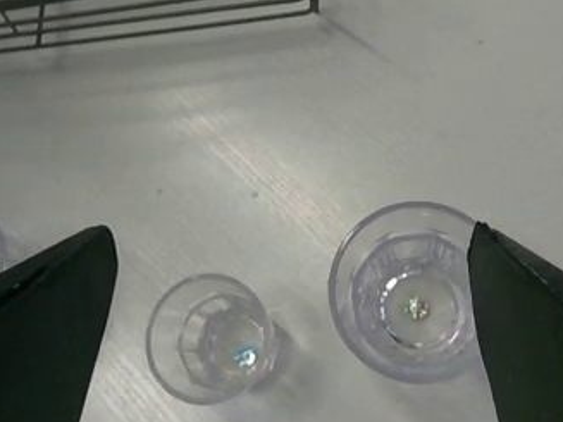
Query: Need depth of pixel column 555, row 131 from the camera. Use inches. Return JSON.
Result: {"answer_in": 16.0}
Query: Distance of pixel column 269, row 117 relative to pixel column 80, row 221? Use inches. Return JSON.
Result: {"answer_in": 5.6}
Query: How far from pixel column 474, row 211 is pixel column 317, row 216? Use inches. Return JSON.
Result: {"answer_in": 3.7}
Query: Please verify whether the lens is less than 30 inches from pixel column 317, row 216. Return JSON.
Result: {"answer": true}
